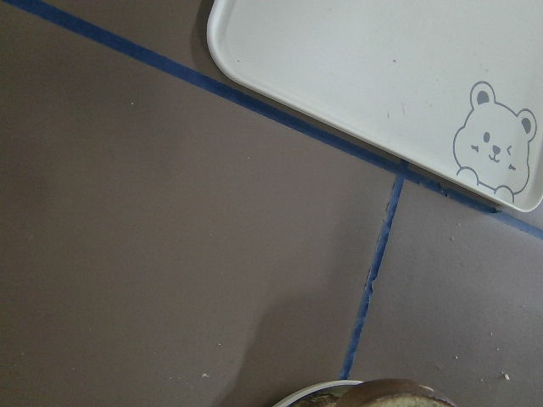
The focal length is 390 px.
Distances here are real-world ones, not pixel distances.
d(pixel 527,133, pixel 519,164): 3.6 centimeters.
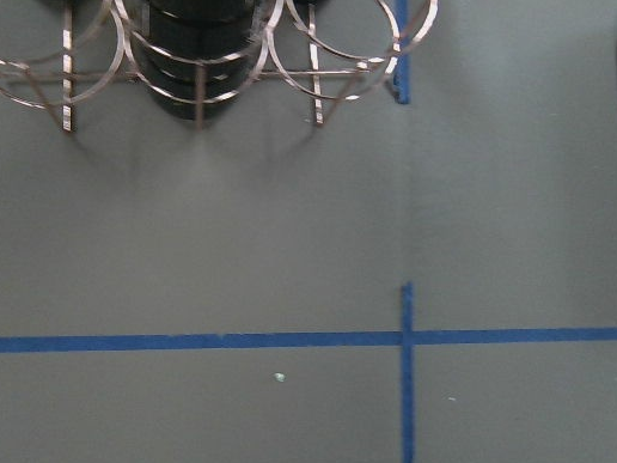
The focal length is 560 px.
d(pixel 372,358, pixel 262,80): 21.6 centimeters.
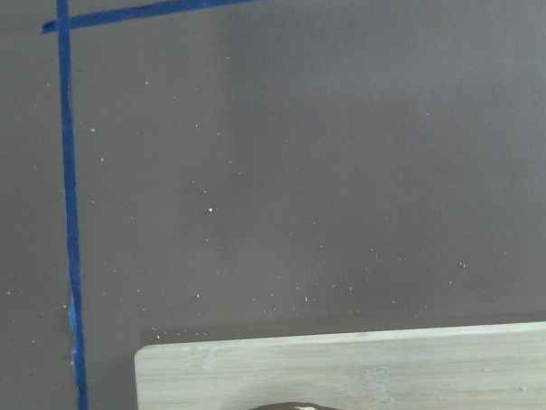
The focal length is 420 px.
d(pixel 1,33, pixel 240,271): 26.9 centimeters.
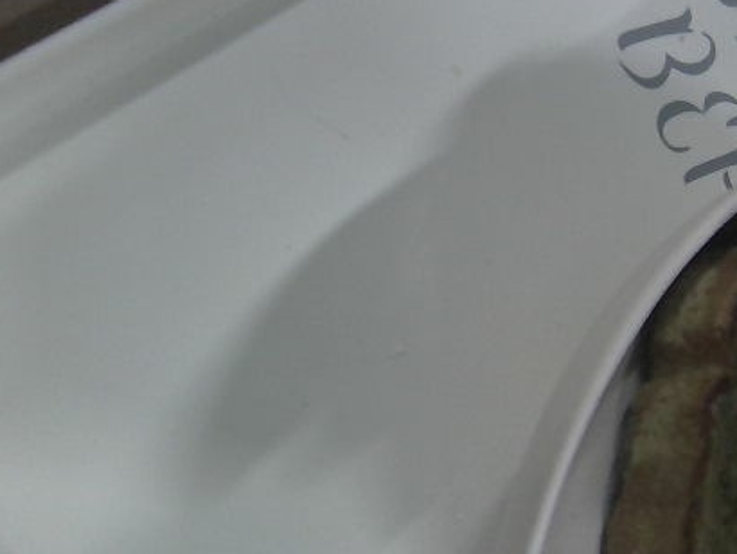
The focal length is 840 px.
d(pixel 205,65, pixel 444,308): 7.3 centimeters.
